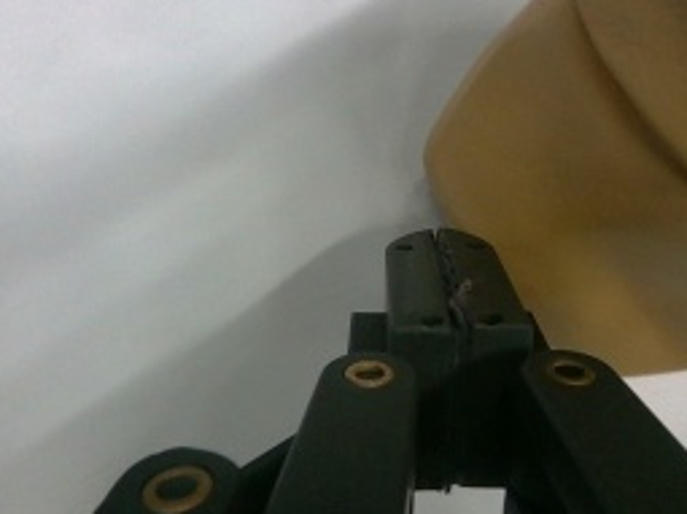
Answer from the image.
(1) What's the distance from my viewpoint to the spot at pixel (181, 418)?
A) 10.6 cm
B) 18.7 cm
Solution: A)
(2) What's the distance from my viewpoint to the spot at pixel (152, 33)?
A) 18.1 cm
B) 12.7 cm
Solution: B)
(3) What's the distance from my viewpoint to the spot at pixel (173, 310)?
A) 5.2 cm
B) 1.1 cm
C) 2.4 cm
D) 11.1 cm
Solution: D)
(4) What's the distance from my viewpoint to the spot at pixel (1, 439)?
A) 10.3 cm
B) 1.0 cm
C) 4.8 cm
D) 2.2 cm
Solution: A)
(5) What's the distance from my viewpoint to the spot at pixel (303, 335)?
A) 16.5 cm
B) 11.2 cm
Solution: B)
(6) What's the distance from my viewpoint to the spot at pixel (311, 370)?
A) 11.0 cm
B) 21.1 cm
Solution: A)
